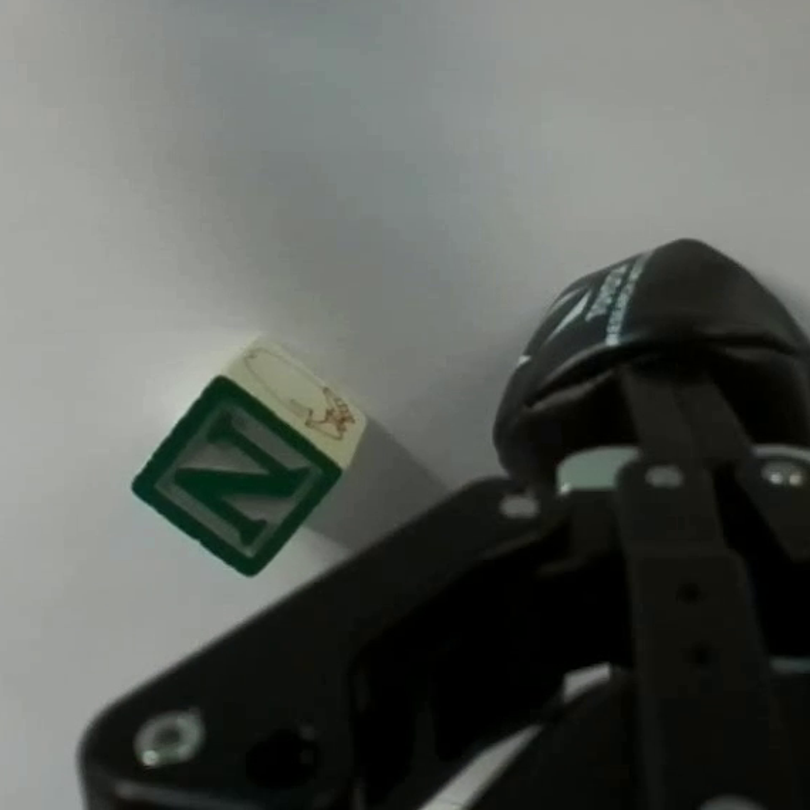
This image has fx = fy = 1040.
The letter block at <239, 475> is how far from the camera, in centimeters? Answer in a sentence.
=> The letter block at <239, 475> is at a depth of 18.9 cm.
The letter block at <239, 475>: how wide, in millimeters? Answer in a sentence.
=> The real width of the letter block at <239, 475> is roughly 29 mm.
